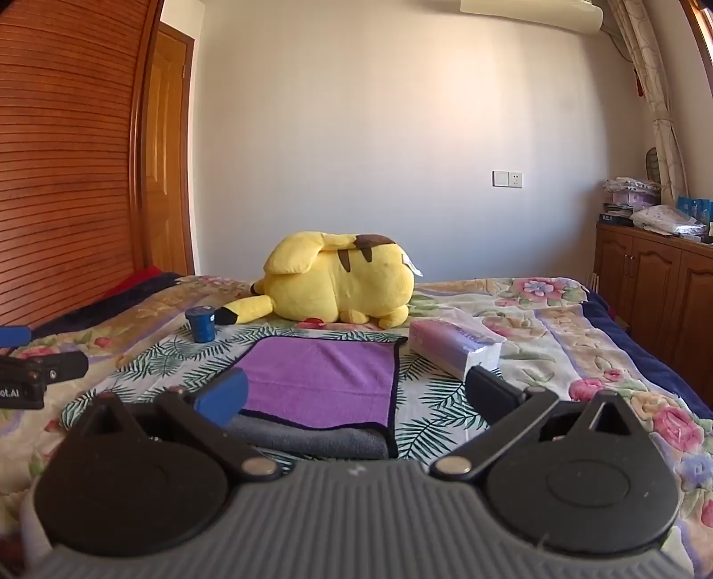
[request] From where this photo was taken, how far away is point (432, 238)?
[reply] 68.6 in or so.
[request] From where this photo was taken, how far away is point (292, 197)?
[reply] 71.5 in or so.
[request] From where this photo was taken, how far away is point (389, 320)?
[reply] 31.4 in or so.
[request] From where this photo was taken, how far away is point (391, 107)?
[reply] 62.6 in or so.
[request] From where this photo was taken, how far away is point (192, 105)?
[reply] 68.1 in or so.
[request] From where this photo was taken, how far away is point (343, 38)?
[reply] 59.3 in or so.
